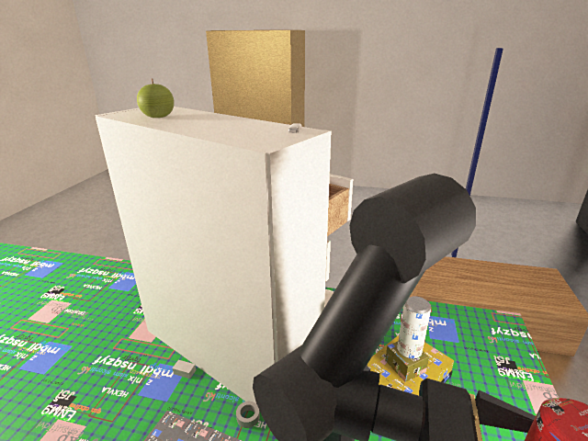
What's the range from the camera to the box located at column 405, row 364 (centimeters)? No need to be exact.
About 79 cm.
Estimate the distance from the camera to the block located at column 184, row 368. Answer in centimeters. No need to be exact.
Roughly 88 cm from the viewpoint.
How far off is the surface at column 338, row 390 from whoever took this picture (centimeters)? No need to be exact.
It's about 39 cm away.
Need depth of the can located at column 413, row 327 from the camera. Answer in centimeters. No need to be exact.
It's roughly 76 cm from the lens.
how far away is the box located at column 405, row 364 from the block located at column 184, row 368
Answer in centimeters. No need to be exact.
Close to 51 cm.
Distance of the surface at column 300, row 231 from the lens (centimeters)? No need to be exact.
The depth is 63 cm.
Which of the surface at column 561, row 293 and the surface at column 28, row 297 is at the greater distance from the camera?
The surface at column 561, row 293.
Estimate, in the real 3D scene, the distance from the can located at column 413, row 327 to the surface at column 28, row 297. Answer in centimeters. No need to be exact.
115 cm
